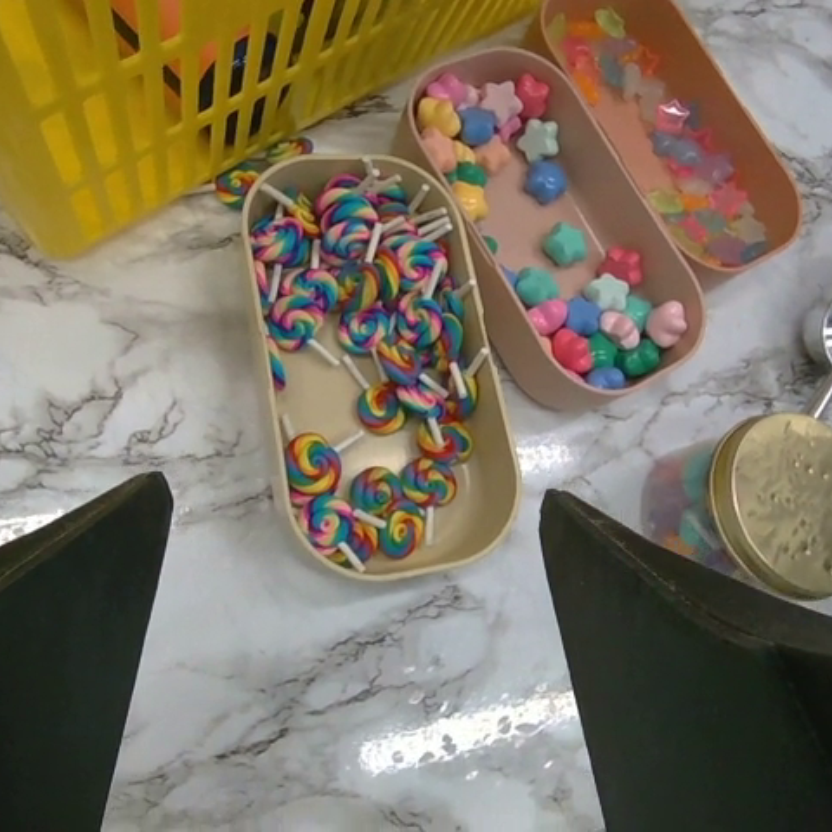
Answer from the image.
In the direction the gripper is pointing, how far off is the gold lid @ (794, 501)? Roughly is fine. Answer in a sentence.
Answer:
Along the gripper's pointing direction, the gold lid @ (794, 501) lies ahead of the fingertips by 0.08 metres.
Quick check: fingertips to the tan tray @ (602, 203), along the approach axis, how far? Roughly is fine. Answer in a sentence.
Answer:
In the gripper's forward direction, the gap from the tips to the tan tray @ (602, 203) measures 0.25 metres.
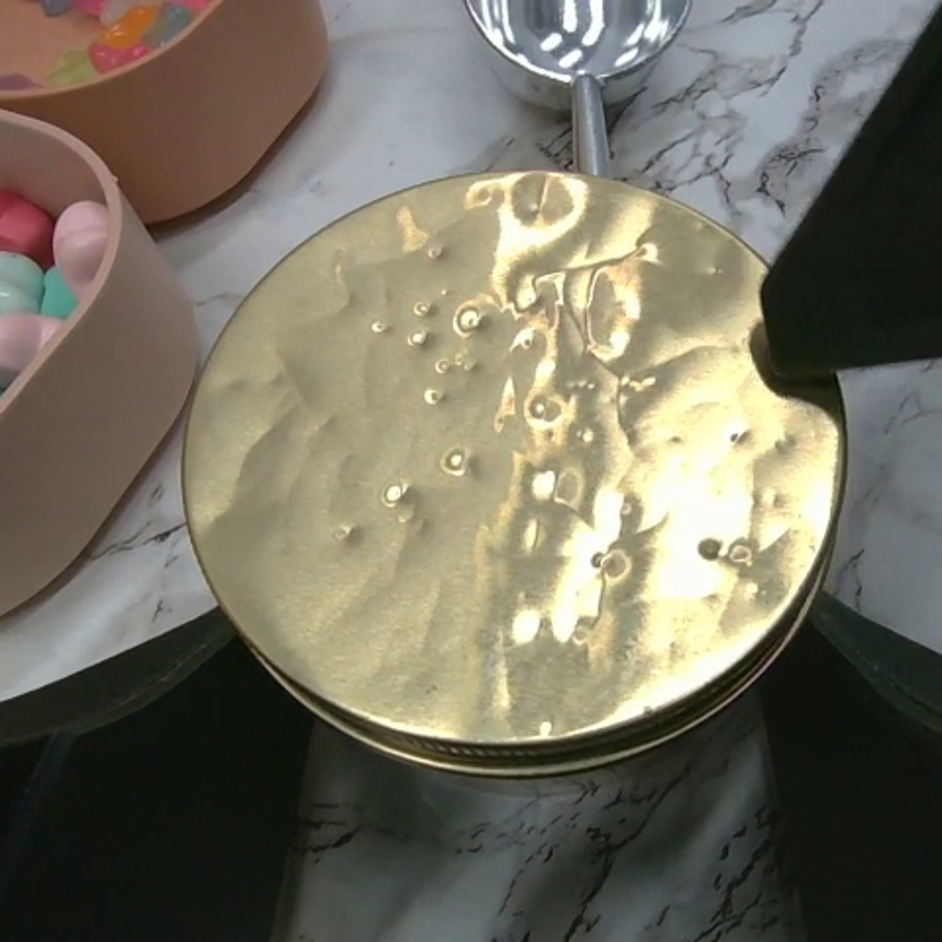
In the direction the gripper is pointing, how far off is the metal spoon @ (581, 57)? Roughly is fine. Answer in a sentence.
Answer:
Along the gripper's pointing direction, the metal spoon @ (581, 57) lies ahead of the fingertips by 0.13 metres.
